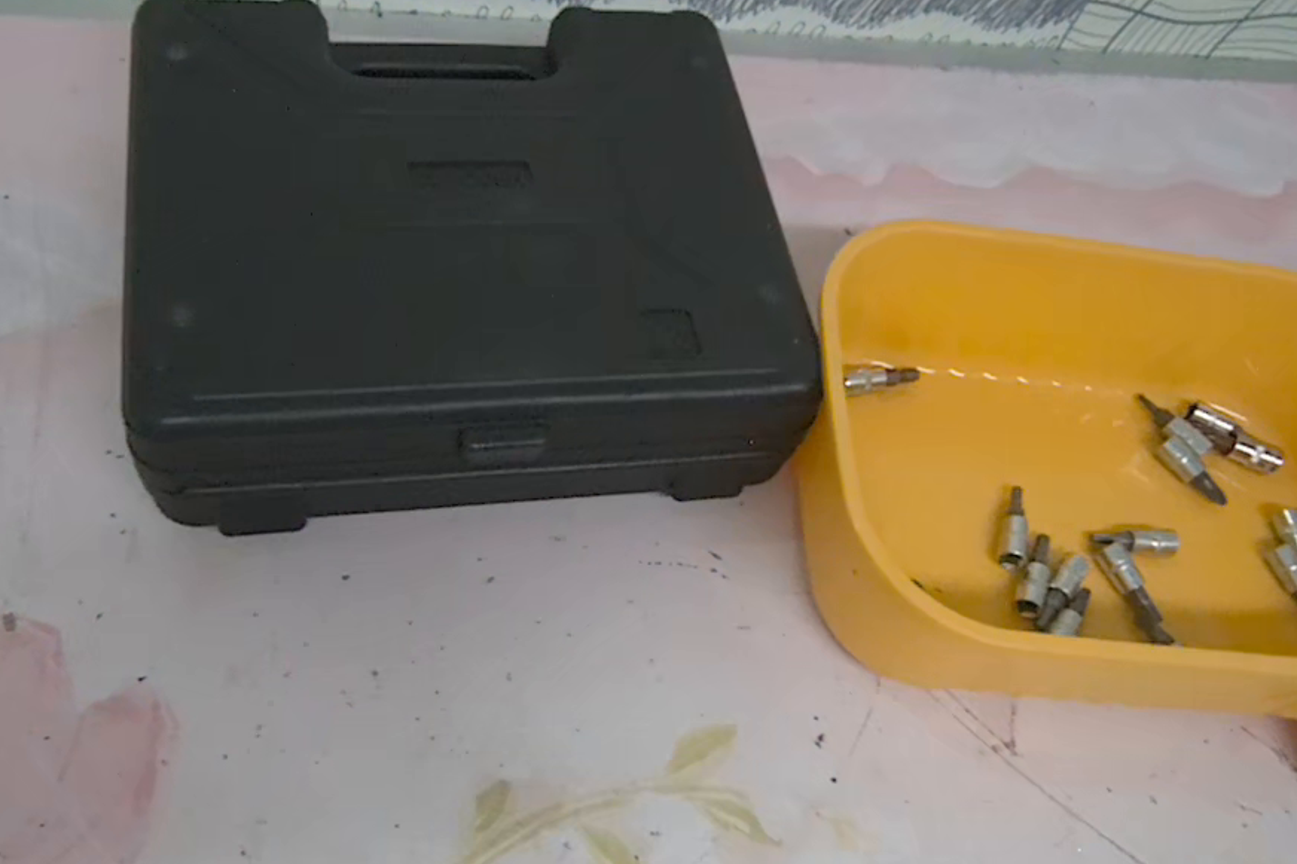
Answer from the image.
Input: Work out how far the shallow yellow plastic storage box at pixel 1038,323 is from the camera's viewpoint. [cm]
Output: roughly 40.5 cm
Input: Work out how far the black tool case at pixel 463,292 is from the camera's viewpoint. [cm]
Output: roughly 32.8 cm
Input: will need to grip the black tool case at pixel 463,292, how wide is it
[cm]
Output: roughly 22.1 cm
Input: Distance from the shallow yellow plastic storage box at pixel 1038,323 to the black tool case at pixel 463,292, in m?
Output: roughly 0.239 m
